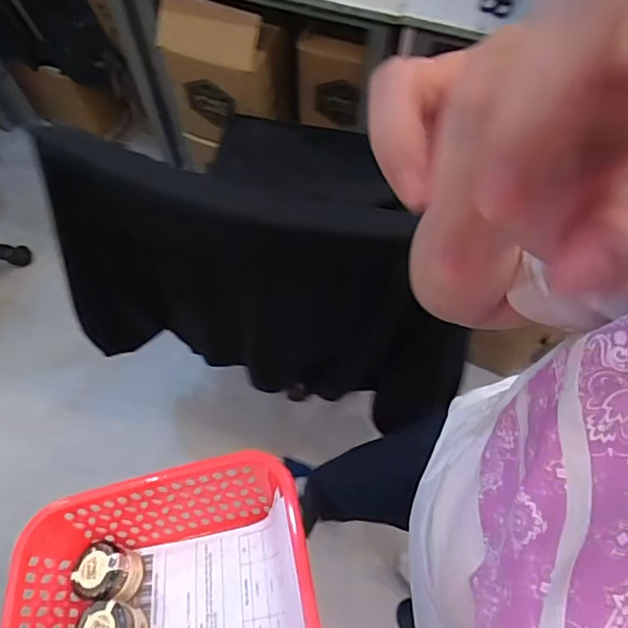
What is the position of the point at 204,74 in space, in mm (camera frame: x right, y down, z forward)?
(-253, -550, 1227)

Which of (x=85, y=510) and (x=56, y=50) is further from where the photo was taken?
(x=56, y=50)

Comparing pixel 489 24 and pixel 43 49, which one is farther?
pixel 43 49

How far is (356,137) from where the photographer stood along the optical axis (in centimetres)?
120.5

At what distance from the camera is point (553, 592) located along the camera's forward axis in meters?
0.266

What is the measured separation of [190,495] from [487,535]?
0.229 meters

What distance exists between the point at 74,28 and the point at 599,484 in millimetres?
1614

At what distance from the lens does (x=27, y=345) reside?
1.436m

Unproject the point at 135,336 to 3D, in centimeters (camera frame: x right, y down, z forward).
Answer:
(-33.5, 4.2, 100.2)

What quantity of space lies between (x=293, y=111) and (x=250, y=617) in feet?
3.838

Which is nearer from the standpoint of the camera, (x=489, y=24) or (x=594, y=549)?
(x=594, y=549)

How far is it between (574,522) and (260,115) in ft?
4.007

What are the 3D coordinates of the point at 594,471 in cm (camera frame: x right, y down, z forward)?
(14.6, 8.2, 27.8)

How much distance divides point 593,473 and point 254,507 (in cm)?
27.0

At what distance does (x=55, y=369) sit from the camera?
1.446 m

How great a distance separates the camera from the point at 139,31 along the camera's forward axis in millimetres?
1241

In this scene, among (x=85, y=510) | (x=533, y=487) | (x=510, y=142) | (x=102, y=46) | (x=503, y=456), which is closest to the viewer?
(x=510, y=142)

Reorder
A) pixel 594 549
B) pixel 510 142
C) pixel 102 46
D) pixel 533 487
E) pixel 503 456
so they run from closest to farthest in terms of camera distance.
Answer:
pixel 510 142 → pixel 594 549 → pixel 533 487 → pixel 503 456 → pixel 102 46

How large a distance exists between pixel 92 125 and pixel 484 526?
174.7 centimetres

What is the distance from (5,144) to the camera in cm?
173.3

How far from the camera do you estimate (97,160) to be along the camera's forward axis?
1.877ft

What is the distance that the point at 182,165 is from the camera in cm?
159.6

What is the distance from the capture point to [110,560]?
42.0 centimetres
